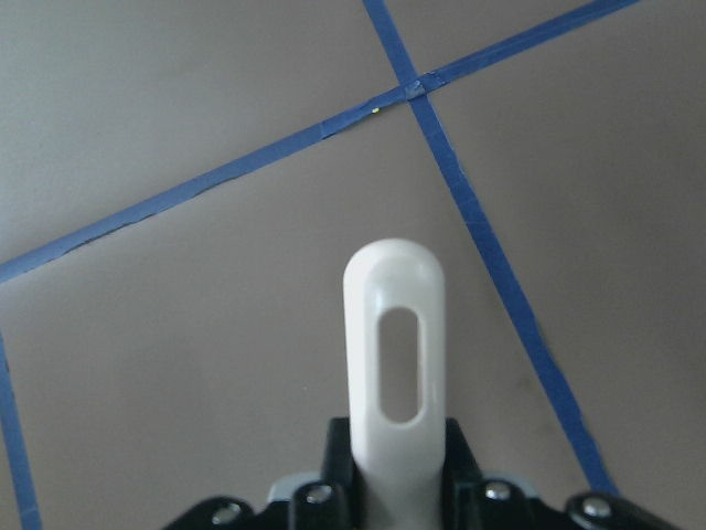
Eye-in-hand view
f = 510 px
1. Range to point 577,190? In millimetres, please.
231
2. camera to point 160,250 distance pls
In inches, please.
10.1
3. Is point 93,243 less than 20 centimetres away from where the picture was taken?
no
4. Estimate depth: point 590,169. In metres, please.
0.232
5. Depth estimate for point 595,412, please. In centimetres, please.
21.0
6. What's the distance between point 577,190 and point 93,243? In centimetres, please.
23.9
